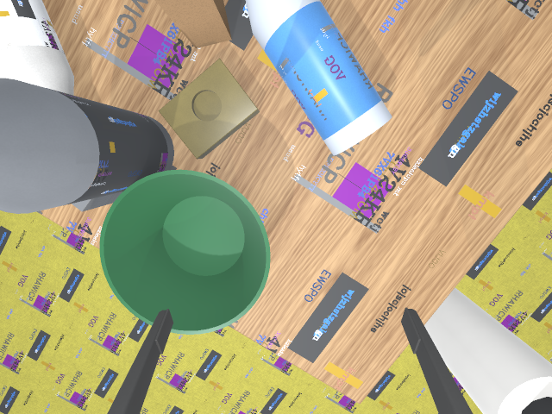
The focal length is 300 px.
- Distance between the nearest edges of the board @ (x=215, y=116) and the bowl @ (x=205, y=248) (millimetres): 23
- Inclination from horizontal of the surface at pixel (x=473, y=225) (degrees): 0
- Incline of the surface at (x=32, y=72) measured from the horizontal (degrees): 38
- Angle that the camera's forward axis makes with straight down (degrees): 10
